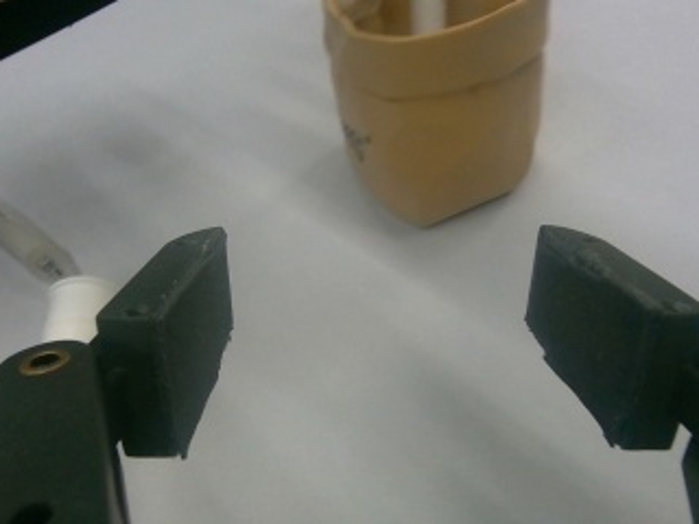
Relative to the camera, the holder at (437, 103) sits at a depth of 13.9 cm.
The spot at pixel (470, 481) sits 12.6 cm from the camera.
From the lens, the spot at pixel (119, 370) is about 7.0 cm away.
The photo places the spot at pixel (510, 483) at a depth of 12.4 cm.
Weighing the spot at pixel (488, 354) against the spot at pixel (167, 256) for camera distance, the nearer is the spot at pixel (167, 256).
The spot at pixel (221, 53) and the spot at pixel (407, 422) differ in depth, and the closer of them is the spot at pixel (407, 422).
